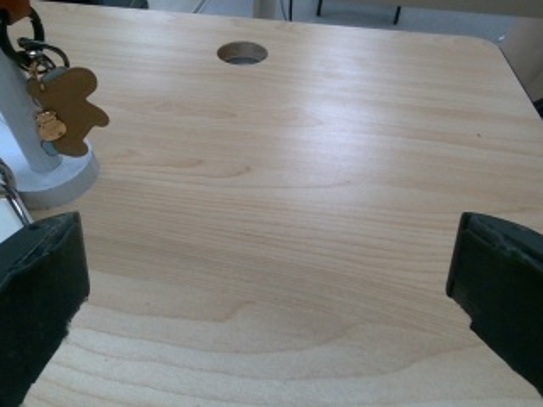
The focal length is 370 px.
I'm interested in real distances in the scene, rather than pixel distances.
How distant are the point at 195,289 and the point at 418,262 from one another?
0.12 metres

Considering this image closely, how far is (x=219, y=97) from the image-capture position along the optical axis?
11.89 inches

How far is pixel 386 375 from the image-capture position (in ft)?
0.54

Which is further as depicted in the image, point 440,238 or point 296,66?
point 296,66

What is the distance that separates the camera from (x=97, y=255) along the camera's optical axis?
193 millimetres

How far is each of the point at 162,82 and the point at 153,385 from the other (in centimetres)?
24.8

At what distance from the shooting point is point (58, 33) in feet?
1.21

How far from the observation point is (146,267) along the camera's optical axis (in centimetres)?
19.0

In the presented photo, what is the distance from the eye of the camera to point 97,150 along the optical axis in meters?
0.25

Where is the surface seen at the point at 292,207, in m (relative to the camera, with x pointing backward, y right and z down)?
(-0.226, 0.012, 0.003)

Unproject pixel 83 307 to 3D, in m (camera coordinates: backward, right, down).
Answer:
(-0.172, -0.092, 0.051)

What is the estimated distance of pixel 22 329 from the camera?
0.06 meters

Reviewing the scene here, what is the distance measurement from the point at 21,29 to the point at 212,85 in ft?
0.79

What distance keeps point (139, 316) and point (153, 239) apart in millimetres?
45

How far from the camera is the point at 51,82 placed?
0.589ft

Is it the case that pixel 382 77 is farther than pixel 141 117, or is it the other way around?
pixel 382 77

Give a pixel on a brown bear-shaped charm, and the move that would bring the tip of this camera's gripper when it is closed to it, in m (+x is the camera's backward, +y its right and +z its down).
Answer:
(63,105), offset (-0.079, -0.112, -0.060)

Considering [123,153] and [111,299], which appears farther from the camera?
[123,153]
